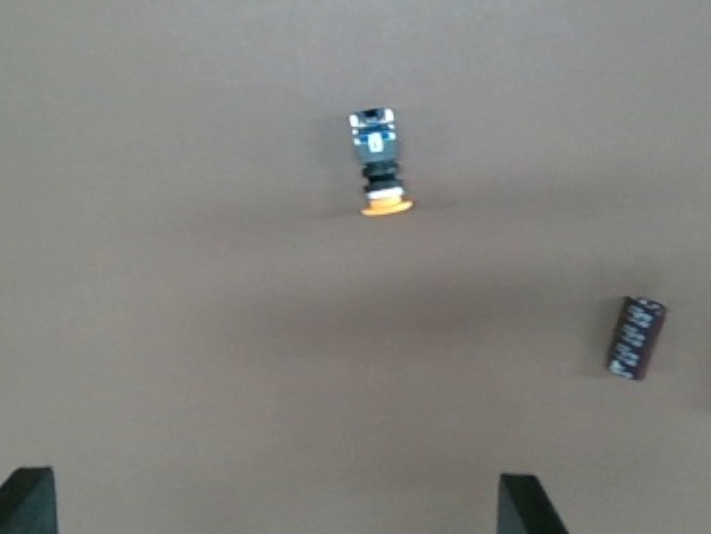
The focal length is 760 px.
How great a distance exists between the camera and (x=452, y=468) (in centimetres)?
66.3

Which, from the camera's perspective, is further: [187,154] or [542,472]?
[542,472]

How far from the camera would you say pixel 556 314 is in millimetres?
624

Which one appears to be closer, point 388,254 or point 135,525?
point 388,254

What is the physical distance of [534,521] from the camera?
0.430 feet

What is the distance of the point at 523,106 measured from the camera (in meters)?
0.582

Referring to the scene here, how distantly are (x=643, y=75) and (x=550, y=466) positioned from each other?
33.3 centimetres

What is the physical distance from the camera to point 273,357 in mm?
643

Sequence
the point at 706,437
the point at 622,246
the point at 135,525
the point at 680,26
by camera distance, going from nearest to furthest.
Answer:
the point at 680,26 → the point at 622,246 → the point at 706,437 → the point at 135,525

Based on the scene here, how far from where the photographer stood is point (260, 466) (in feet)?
2.197

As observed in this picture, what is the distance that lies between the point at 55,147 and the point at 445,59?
12.69 inches

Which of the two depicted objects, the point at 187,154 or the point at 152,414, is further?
the point at 152,414

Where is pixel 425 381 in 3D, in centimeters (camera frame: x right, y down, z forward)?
(5.8, 9.5, 64.4)

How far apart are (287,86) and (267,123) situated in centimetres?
3.3

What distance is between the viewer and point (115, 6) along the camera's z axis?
574mm

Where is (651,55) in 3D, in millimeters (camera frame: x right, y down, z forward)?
(225, -161, 569)

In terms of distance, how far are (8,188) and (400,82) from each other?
335 millimetres

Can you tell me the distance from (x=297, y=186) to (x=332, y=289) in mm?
90

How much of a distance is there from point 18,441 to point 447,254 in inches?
16.32

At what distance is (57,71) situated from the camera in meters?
0.589

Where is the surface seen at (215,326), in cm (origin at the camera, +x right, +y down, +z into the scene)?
(-11.9, 4.9, 63.9)

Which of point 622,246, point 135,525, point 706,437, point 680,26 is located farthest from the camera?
point 135,525

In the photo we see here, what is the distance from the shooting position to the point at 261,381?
2.130 feet
